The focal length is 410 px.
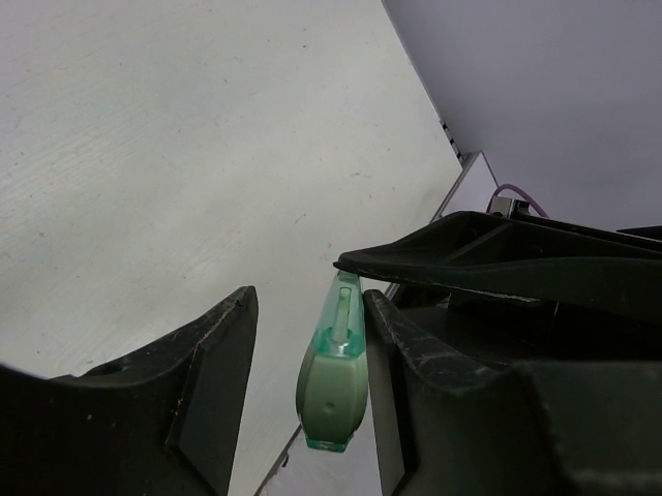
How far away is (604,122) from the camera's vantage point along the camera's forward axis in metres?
0.586

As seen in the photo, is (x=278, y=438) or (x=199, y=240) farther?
(x=278, y=438)

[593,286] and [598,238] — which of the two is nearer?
[593,286]

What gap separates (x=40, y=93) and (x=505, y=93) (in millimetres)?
612

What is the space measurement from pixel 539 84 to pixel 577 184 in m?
0.186

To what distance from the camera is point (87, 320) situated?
0.304 m

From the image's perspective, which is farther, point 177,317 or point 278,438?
point 278,438

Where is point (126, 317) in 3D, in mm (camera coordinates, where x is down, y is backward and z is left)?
(53, -322, 157)

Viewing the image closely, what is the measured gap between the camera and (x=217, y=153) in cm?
38.9

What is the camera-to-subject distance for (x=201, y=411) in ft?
0.289

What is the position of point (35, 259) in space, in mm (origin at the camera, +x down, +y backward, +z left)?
(6, -285, 204)

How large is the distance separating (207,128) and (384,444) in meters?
0.352

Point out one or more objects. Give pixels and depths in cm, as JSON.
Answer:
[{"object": "pale green marker", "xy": [333, 382], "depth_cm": 8.3}]

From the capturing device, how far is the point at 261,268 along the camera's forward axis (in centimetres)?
41.0

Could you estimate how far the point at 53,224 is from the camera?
294mm

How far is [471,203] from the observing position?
696 millimetres

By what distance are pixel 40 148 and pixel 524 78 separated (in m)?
0.623

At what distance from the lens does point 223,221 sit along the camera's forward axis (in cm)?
38.7
